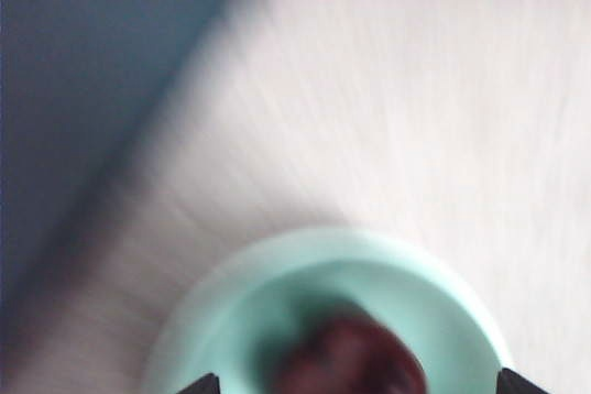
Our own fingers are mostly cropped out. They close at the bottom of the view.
(1) Quick check: fingertips to the glossy dark purple-maroon plum, along the approach axis, how far? Answer in centimetres.
Solution: 4 cm
(2) Follow the gripper's pointing line: does it get within 1 cm of the glossy dark purple-maroon plum? Return a boolean.
Solution: false
